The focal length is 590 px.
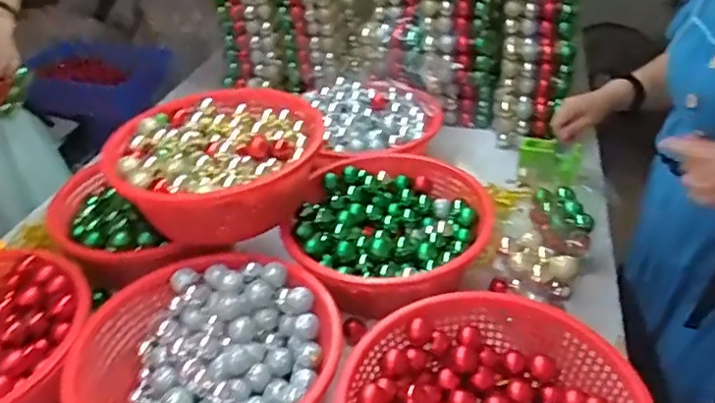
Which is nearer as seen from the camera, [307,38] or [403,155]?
[403,155]

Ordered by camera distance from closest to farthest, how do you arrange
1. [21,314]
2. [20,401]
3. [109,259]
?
[20,401] → [21,314] → [109,259]

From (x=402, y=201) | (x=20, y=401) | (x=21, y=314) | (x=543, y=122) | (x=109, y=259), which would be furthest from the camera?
(x=543, y=122)

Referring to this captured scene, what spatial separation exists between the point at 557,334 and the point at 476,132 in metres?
0.701

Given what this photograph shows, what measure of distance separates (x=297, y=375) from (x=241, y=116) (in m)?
0.504

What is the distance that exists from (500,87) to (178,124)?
74.5cm

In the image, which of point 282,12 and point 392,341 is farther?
point 282,12

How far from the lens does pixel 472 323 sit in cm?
85.5

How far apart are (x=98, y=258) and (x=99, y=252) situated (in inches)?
0.45

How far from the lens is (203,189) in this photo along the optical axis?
2.948 feet

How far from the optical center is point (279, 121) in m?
1.085

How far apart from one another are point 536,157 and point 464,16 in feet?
1.171

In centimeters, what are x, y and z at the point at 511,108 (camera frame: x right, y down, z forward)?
(33.8, -20.4, 130.0)

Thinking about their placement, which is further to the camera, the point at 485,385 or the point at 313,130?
the point at 313,130

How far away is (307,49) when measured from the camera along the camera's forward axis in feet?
5.120

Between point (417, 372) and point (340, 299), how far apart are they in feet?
0.692

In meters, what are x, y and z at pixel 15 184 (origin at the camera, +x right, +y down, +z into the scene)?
(-0.802, -0.040, 1.385)

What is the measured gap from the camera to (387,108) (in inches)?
53.11

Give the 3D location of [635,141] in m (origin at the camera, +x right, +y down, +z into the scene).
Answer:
(0.561, -0.122, 1.192)

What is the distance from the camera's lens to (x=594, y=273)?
1.034 m

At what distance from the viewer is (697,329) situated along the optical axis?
98.1 centimetres

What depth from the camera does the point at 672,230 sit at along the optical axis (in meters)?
0.996

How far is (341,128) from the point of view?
4.195 ft
